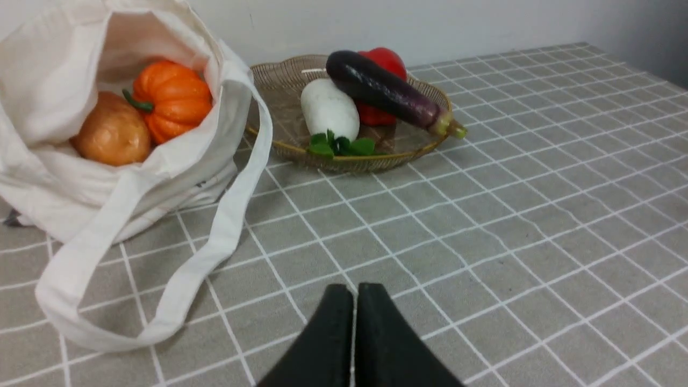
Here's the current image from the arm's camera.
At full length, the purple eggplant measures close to 14.7cm.
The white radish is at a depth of 48.8cm.
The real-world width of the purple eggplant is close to 3.7cm.
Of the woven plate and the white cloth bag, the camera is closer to the white cloth bag.
